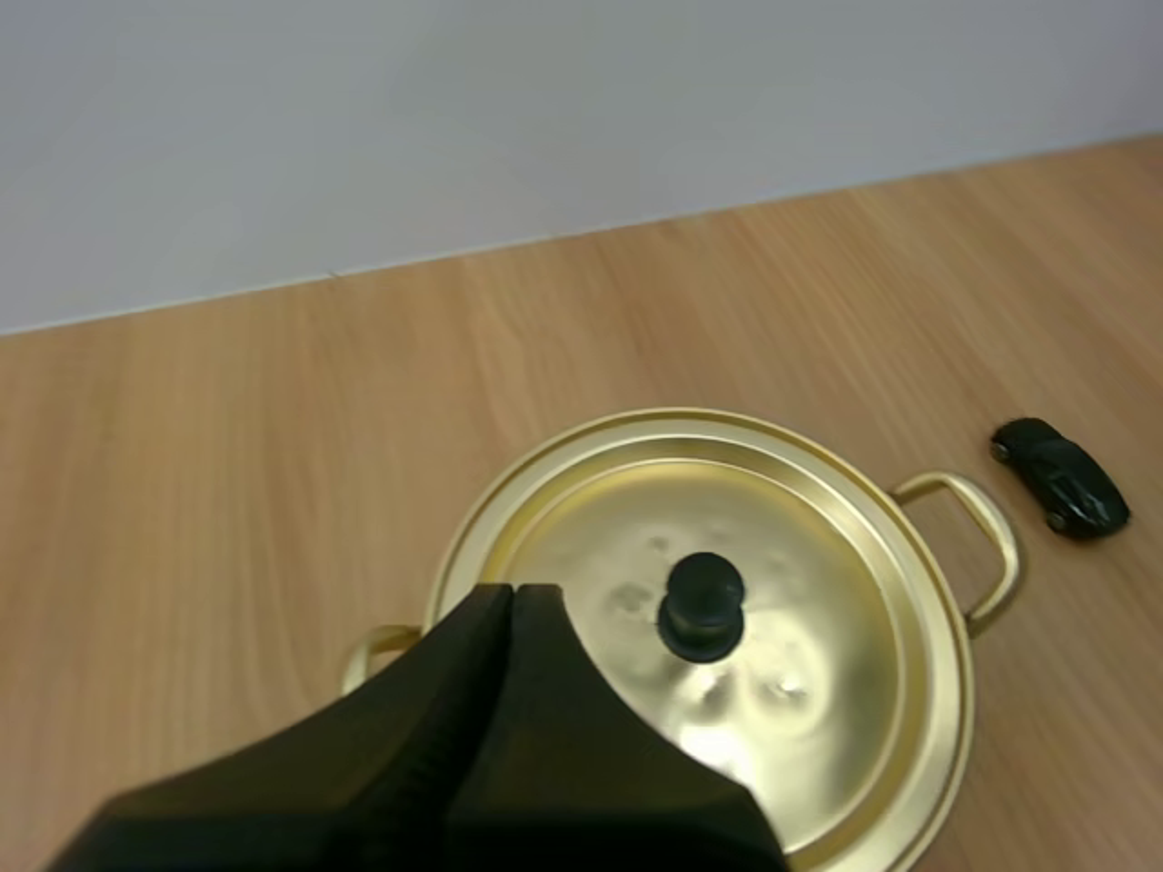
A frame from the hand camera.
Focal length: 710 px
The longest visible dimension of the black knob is 3.4 cm.
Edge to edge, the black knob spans 2.3 cm.
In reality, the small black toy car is 3.2 cm wide.
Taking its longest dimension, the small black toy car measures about 6.5 cm.
